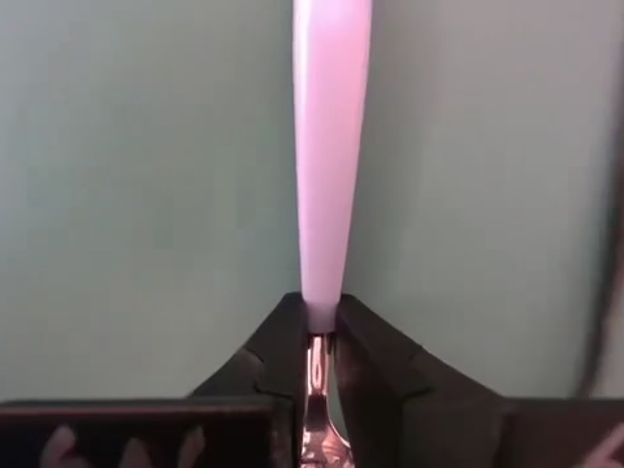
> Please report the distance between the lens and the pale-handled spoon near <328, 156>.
8.1 centimeters
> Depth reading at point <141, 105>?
9.5 centimeters
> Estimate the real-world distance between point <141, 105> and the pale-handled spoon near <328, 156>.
4.8 centimeters
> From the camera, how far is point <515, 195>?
10.3 centimeters
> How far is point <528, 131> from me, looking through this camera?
9.9 centimeters
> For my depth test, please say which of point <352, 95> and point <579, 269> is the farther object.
Point <579, 269>
